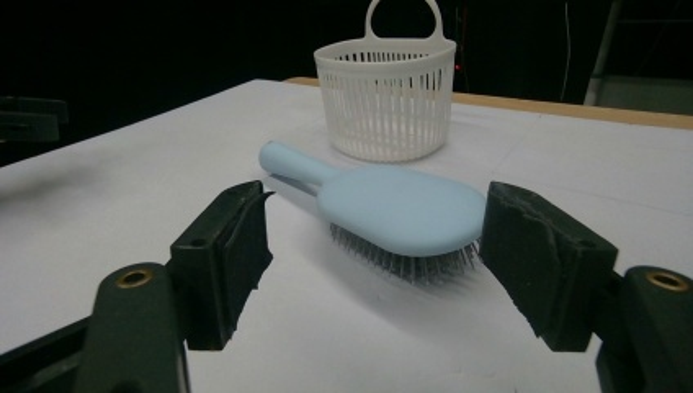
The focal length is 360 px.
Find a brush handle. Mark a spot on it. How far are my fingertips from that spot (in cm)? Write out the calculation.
Where the fingertips would meet: pixel (374, 217), depth ~ 11.2 cm
Brush handle: pixel (285, 161), depth ~ 30.6 cm
Forward = object depth - fingertip depth = 30.6 - 11.2 = 19.4 cm
Right of the fingertips ~ -6.1 cm
Down from the fingertips ~ -3.7 cm
Straight-line distance = sqrt(forward**2 + right**2 + down**2) = sqrt(19.4**2 + (-6.1)**2 + (-3.7)**2) = 20.7 cm
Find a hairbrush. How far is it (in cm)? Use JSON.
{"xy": [402, 213], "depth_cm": 19.7}
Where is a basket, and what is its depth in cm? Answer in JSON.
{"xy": [383, 76], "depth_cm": 28.1}
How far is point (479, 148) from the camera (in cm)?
33.9
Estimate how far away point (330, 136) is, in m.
0.366
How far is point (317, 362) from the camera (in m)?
0.172
